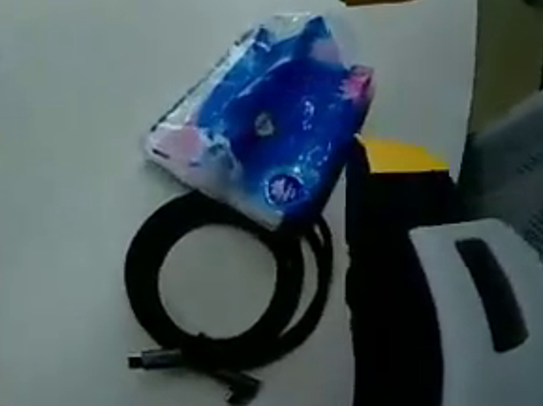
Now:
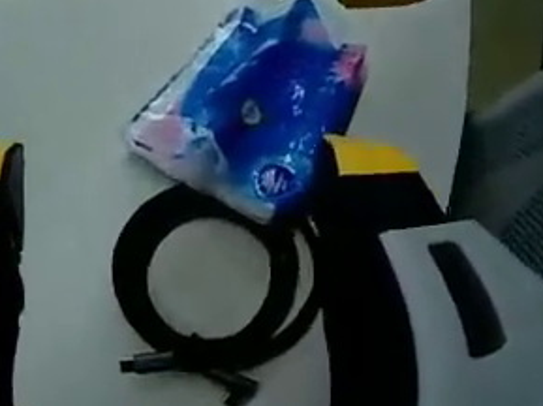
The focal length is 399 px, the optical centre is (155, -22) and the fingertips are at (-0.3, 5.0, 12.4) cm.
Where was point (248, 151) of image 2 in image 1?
[260, 161]
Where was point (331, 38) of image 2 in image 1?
[341, 59]
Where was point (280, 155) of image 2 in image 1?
[290, 165]
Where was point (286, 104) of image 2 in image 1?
[297, 118]
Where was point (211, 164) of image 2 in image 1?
[226, 170]
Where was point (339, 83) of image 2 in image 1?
[346, 101]
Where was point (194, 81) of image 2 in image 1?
[210, 95]
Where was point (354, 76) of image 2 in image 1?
[361, 94]
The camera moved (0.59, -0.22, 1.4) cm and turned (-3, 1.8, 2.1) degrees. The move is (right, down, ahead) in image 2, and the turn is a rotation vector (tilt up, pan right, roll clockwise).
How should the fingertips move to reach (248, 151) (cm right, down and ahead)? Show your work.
In image 1: (260, 161)
Lens distortion: too large to triangulate
Estimated depth ≈ 18.9 cm
Right of the camera ≈ 4.8 cm
Down from the camera ≈ 8.9 cm
Offset = (right, down, depth) - fingertips = (4.8, 8.9, 18.9) - (-0.3, 5.0, 12.4) = (5.1, 3.9, 6.5) cm
Between the fingers? no
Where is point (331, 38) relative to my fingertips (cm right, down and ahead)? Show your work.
In image 1: (341, 59)
Lens distortion: too large to triangulate
Estimated depth ≈ 24.5 cm
Right of the camera ≈ 11.7 cm
Down from the camera ≈ 4.0 cm
Offset = (right, down, depth) - fingertips = (11.7, 4.0, 24.5) - (-0.3, 5.0, 12.4) = (12.0, -1.0, 12.1) cm
Between the fingers? no
